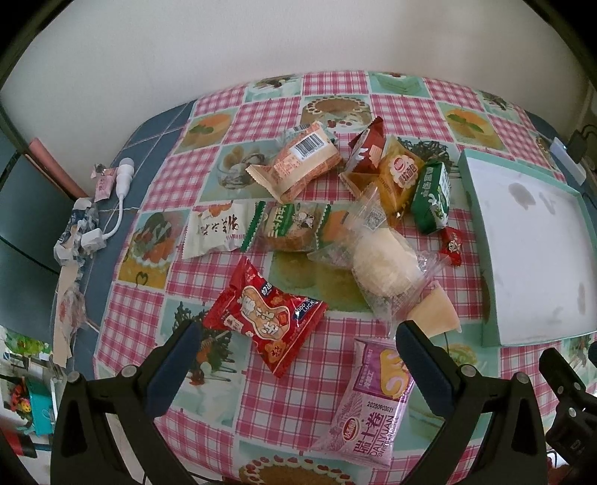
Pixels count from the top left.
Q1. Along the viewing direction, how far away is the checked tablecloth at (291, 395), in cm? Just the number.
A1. 17

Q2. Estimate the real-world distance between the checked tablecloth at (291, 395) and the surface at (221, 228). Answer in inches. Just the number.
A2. 7

